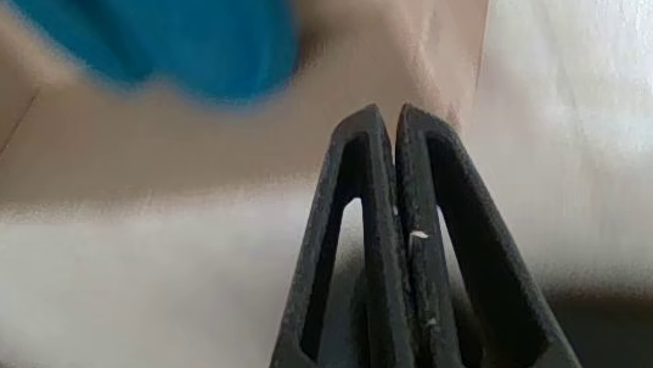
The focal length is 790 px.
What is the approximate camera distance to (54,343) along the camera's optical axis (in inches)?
37.22

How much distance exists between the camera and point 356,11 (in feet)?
1.391

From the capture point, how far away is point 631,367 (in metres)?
0.517

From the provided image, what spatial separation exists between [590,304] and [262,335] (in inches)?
13.82

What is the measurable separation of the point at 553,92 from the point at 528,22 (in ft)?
0.180

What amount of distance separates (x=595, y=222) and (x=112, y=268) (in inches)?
18.06

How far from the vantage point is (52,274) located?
813mm

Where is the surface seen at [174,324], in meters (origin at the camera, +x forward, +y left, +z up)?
(0.832, 0.163, -0.148)

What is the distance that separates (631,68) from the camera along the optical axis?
43.9 centimetres

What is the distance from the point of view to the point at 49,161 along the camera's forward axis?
1.553 feet

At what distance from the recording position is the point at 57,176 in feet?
1.515

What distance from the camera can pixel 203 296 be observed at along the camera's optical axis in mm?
769

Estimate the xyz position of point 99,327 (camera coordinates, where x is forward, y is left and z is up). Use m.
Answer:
(0.881, 0.257, -0.160)

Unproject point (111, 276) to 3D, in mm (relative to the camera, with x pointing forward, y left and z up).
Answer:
(783, 217, -91)

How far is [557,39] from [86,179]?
27.9 cm

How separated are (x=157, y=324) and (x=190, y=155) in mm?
461

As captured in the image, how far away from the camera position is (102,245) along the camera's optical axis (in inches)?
29.08
